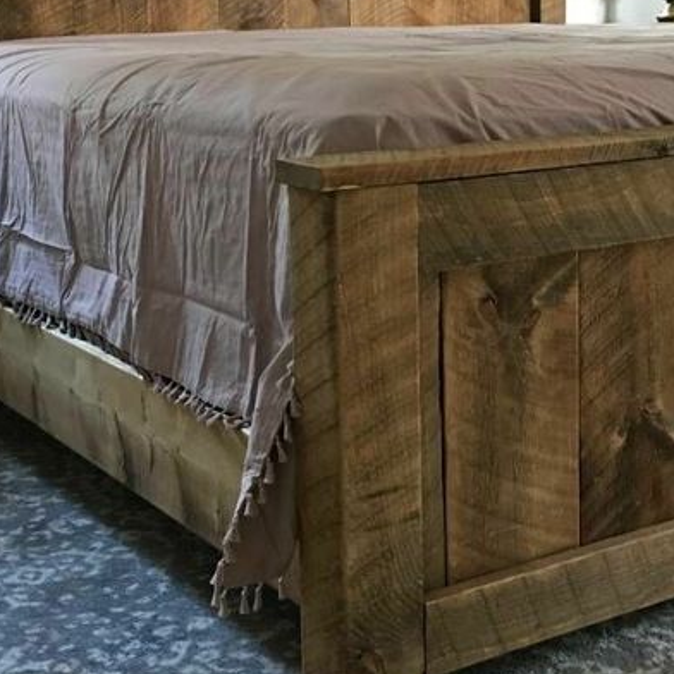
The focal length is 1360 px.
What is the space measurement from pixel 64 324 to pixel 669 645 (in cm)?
93

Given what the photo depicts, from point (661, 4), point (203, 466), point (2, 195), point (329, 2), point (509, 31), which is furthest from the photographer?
point (661, 4)

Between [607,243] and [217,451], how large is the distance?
50 cm

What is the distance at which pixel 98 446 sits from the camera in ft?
6.43

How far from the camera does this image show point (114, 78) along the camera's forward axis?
74.2 inches

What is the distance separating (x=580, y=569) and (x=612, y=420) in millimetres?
168

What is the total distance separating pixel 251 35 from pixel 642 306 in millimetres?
1386

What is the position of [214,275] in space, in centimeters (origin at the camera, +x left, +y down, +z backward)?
(14, -7, -154)

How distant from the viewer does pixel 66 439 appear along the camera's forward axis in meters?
2.09

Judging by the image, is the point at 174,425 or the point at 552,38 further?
the point at 552,38

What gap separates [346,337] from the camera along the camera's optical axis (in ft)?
4.24

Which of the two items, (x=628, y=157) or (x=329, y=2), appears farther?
(x=329, y=2)

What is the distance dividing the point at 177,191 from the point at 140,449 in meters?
0.38

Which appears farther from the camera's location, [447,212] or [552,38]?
[552,38]

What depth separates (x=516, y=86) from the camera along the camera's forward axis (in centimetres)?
146

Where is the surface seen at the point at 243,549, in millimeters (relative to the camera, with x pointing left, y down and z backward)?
(93, 210, -1385)

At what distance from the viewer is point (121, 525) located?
203 centimetres

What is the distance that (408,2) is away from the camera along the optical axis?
3526 millimetres

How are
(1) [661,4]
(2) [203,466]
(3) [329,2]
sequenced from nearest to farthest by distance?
(2) [203,466] → (3) [329,2] → (1) [661,4]

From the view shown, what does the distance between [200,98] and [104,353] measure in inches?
16.8

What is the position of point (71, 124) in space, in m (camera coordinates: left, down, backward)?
(0.38, -0.30, -1.93)

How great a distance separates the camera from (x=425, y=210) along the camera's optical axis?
1.32 m

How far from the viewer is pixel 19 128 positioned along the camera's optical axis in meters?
2.13
